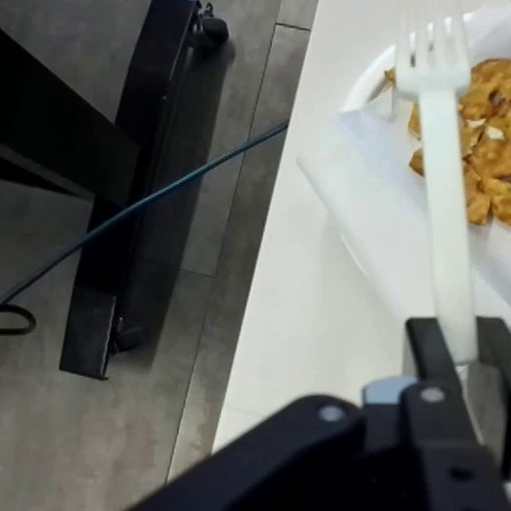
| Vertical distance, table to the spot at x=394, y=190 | 3.6 centimetres. |
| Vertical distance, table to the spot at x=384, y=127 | 1.5 centimetres. |
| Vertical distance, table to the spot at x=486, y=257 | 1.8 centimetres. |
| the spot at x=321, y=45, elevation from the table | 0.0 centimetres. |
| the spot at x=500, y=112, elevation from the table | 1.8 centimetres. |
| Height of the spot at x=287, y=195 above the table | 0.0 centimetres. |
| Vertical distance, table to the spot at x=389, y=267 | 3.5 centimetres. |
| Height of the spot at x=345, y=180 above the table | 3.6 centimetres. |
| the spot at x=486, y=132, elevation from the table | 1.9 centimetres. |
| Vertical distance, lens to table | 34.6 centimetres. |
